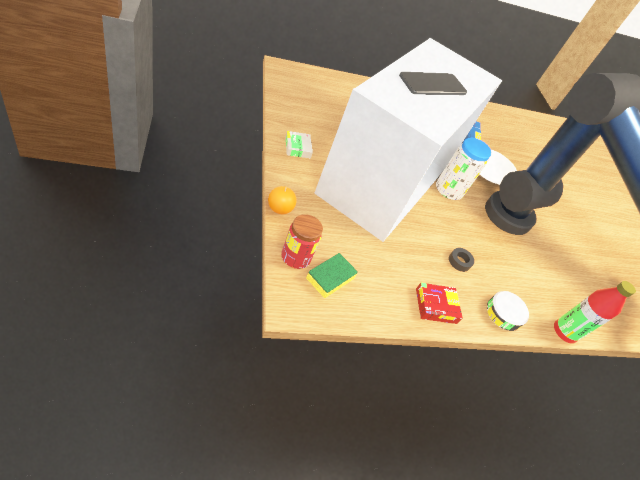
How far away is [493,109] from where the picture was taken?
1.604 meters

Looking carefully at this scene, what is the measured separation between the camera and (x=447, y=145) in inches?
49.32

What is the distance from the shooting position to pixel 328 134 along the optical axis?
4.165 ft

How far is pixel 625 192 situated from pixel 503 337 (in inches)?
33.69

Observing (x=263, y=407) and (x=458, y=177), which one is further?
(x=263, y=407)

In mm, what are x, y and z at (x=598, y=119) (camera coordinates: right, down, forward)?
(565, -245, 944)

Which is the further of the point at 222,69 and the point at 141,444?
the point at 222,69

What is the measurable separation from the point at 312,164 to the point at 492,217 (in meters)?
0.490

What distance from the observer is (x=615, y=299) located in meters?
0.925

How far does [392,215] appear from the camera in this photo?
3.326ft

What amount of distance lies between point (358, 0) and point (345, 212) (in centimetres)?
370.1

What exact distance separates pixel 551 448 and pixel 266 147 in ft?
5.631

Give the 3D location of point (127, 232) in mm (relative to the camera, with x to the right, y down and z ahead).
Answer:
(-835, -33, 2017)

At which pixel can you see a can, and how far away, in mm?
(507,311), 996 mm

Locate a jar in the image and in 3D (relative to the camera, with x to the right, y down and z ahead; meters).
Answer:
[302,241], at (-0.034, 0.003, 0.891)

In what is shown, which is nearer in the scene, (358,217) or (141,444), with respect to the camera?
(358,217)

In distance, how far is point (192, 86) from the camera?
9.057 feet

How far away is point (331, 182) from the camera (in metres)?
1.062

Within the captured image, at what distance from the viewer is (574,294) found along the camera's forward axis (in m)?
1.137
